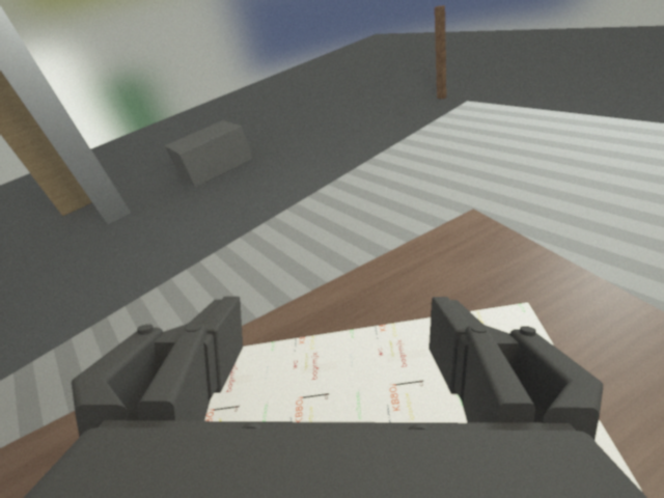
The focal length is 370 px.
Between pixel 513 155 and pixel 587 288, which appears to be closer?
pixel 587 288

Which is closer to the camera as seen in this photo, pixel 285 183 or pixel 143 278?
pixel 143 278

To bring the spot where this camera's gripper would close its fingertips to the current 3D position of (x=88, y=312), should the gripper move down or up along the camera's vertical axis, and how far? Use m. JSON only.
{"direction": "down", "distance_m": 0.264}

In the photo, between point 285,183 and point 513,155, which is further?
point 285,183

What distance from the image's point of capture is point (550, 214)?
36.0 cm

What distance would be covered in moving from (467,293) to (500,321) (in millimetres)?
35

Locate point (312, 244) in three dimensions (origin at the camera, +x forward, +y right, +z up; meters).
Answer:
(0.400, -0.020, 0.005)

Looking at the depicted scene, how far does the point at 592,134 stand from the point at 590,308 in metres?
0.30

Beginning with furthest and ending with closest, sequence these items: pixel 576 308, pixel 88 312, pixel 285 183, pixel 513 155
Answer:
pixel 285 183, pixel 88 312, pixel 513 155, pixel 576 308

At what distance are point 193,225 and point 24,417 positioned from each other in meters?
1.97

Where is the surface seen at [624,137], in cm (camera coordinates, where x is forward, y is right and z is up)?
(44.1, 34.3, 13.1)

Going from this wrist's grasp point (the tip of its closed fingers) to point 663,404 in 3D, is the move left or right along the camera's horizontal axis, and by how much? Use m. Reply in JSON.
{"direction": "right", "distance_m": 0.185}

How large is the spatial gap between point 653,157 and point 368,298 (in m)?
0.35

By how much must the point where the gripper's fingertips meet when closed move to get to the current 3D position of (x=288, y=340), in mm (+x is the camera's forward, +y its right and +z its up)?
(149, -36, -44)

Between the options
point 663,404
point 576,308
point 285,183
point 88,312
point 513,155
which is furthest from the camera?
point 285,183

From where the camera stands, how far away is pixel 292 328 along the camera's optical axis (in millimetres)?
311

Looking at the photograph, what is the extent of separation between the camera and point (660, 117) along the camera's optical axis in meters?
2.06

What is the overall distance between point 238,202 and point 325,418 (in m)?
2.15

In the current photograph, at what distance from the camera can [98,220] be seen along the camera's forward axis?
2.48 m

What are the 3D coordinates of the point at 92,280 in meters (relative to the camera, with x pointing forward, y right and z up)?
(1.932, -1.233, -0.163)

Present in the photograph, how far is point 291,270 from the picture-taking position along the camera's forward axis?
37.3 cm

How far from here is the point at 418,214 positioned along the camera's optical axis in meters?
0.40

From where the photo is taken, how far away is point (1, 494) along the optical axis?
9.78 inches

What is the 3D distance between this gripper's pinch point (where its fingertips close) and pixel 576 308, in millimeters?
212

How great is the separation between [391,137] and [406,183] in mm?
2247

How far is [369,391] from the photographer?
0.25 meters

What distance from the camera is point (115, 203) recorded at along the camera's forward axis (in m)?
2.38
